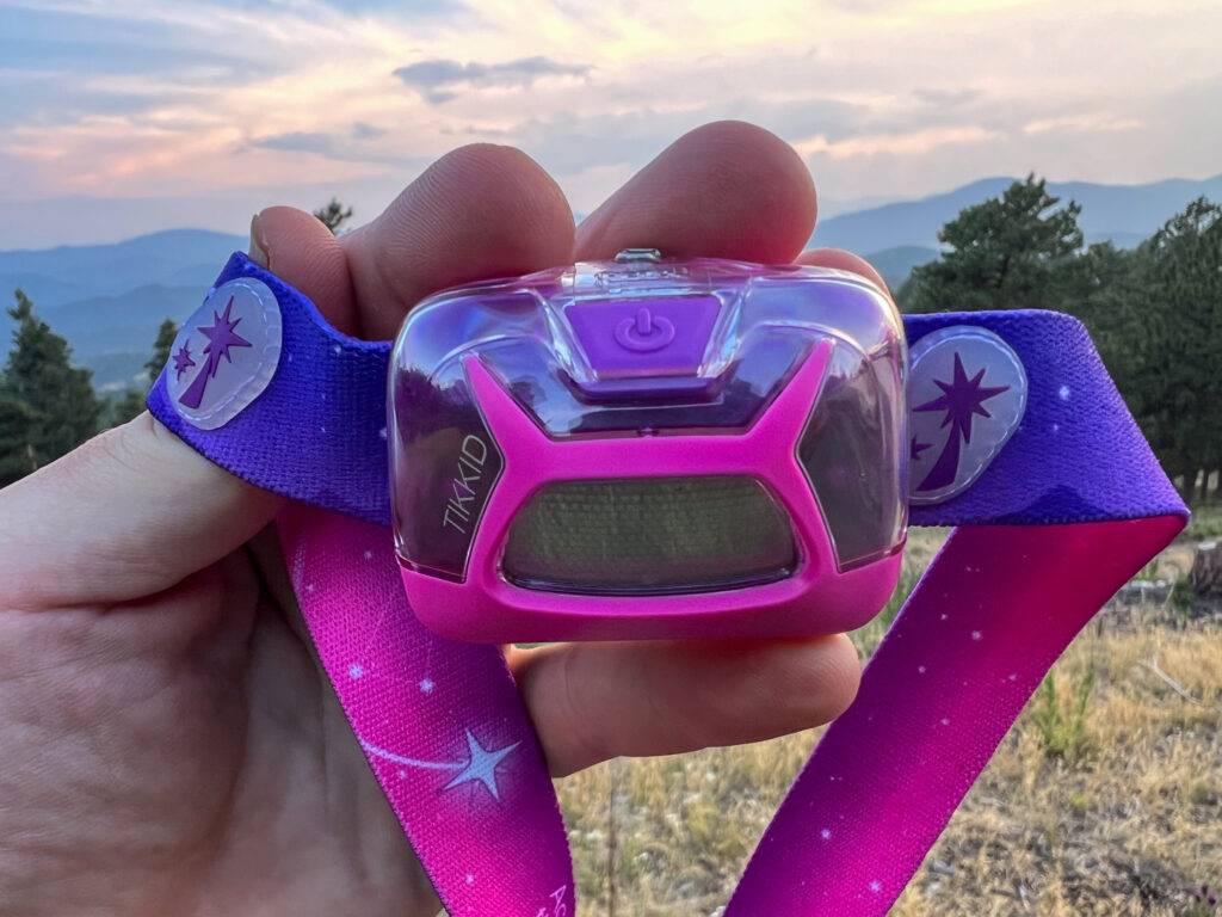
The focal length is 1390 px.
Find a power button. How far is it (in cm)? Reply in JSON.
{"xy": [645, 334], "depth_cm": 16.0}
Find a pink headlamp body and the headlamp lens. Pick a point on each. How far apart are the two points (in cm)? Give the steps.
Pink headlamp body: pixel (649, 451), depth: about 15.4 cm
Headlamp lens: pixel (650, 537), depth: about 16.0 cm
Offset in the image plane: about 1.0 cm
Depth offset = 16.0 - 15.4 = 0.6 cm
Total distance = sqrt(offset in the image plane^2 + depth offset^2) = sqrt(1.0^2 + 0.6^2) = 1.2 cm
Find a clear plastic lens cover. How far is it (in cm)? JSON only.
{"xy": [646, 380], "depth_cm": 15.6}
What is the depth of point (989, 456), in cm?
20.5
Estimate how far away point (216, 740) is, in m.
0.235
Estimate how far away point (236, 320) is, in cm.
20.6
